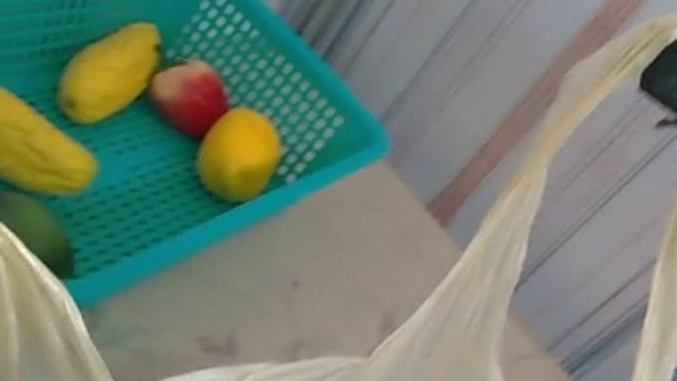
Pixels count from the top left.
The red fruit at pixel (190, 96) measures 0.057 m across.
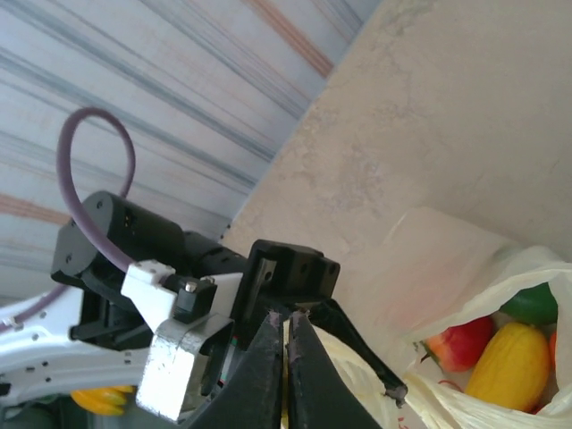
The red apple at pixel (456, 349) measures 0.042 m across.
